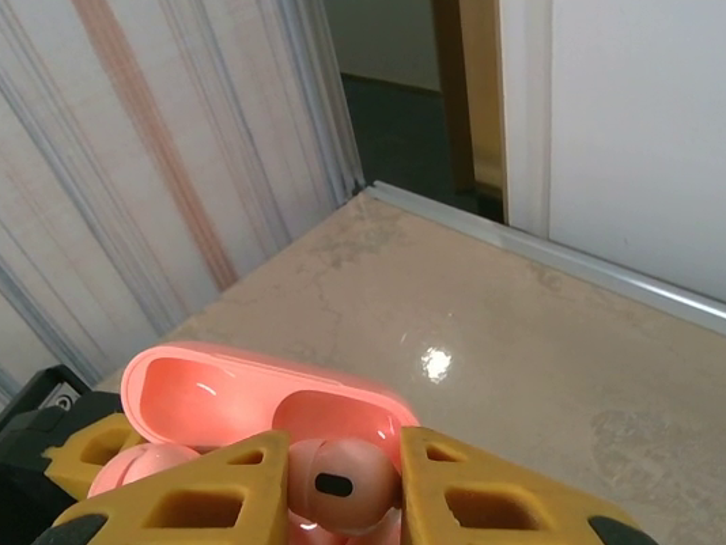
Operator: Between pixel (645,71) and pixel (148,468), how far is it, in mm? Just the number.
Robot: 570
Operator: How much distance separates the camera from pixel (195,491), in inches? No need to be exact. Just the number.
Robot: 3
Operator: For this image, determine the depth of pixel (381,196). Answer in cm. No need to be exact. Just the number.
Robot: 80
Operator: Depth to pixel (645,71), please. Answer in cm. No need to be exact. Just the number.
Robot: 51
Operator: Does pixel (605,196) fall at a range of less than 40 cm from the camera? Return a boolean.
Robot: False
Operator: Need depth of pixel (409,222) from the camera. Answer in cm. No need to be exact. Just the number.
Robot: 74
